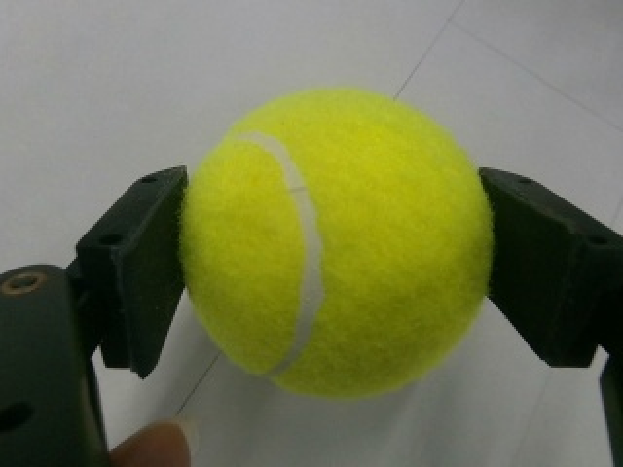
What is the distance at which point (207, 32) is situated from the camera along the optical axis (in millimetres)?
153

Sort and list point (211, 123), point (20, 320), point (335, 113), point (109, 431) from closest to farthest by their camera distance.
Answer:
point (20, 320), point (335, 113), point (109, 431), point (211, 123)

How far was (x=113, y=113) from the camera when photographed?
13.8cm

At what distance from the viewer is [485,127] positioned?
16.0 centimetres

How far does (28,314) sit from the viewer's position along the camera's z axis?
0.064m

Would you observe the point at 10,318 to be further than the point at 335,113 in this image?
No

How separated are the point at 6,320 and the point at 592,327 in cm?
10.0

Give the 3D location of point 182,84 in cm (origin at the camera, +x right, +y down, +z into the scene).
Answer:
(-4.5, -5.1, 14.5)

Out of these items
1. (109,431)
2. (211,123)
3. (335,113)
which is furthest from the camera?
(211,123)

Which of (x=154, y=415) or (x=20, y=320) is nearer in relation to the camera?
(x=20, y=320)

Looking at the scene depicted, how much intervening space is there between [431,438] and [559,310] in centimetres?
6.6

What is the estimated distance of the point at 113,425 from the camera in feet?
0.369

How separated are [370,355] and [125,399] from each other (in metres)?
0.073

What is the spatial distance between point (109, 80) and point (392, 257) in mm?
119

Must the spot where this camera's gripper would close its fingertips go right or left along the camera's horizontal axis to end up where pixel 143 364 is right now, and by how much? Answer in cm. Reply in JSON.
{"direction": "left", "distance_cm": 3.5}

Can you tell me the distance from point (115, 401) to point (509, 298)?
0.104 metres

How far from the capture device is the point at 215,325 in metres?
0.088

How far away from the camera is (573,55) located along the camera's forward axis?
0.178m

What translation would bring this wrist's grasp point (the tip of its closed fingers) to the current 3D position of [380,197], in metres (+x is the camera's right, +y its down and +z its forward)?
(0.010, -0.002, -0.030)

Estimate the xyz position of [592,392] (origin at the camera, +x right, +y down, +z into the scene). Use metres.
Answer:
(0.091, 0.051, 0.137)

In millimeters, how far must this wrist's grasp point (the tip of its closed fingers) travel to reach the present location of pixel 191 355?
56

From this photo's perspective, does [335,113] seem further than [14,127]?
No

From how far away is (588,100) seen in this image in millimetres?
172

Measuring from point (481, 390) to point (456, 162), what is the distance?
0.259 ft

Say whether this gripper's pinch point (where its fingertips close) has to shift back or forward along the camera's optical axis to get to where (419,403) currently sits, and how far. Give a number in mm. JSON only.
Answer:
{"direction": "forward", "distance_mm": 19}

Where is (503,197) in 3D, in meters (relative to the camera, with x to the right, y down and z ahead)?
(0.043, -0.008, 0.095)

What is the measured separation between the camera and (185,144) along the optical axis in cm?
13.9
